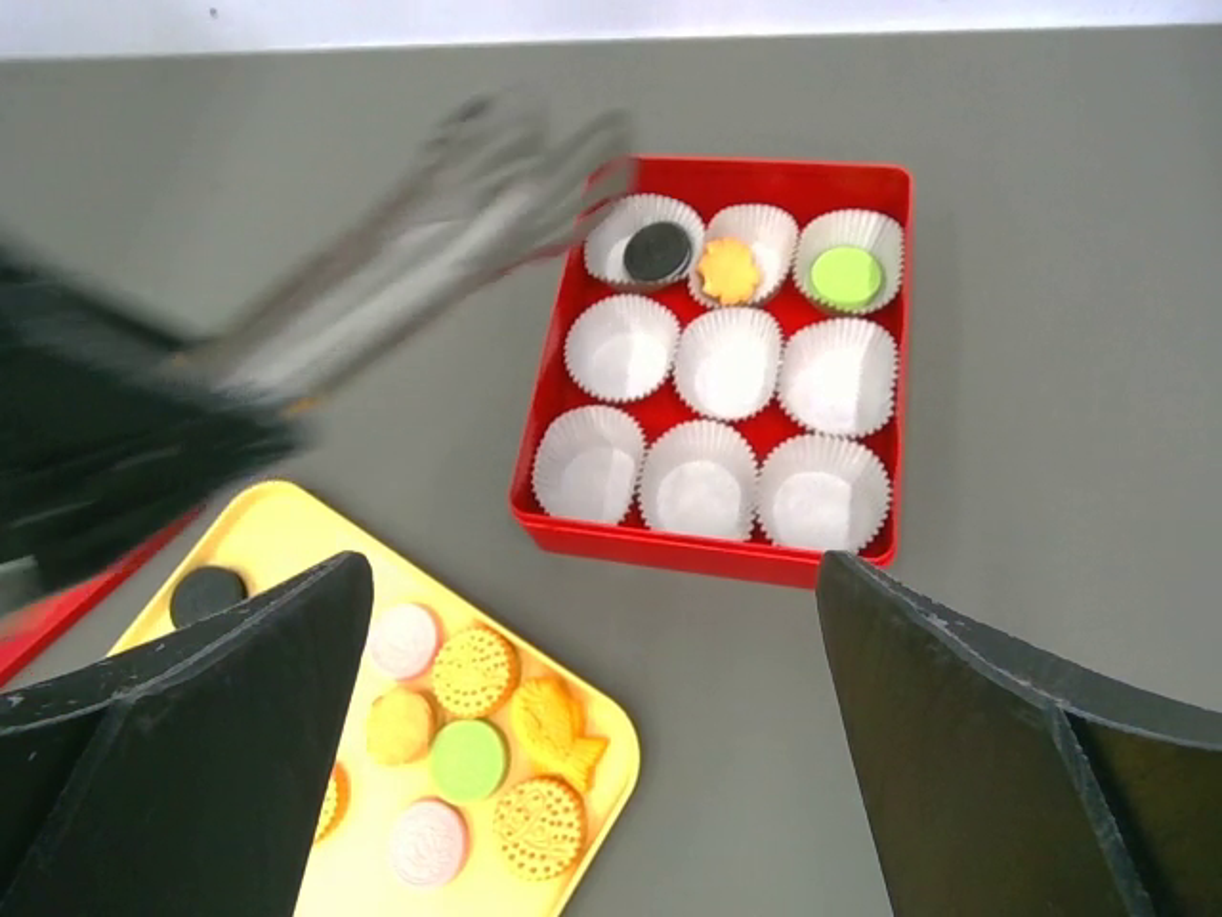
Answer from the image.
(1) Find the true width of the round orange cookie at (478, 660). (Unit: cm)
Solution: 4.8 cm
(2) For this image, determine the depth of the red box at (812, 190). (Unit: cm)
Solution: 47.7 cm
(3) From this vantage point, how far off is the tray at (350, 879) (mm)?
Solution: 391 mm
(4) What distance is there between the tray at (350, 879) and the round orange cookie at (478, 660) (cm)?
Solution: 13.0 cm
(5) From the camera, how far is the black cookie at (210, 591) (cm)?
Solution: 45.4 cm
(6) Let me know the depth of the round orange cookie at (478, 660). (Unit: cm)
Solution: 41.4 cm
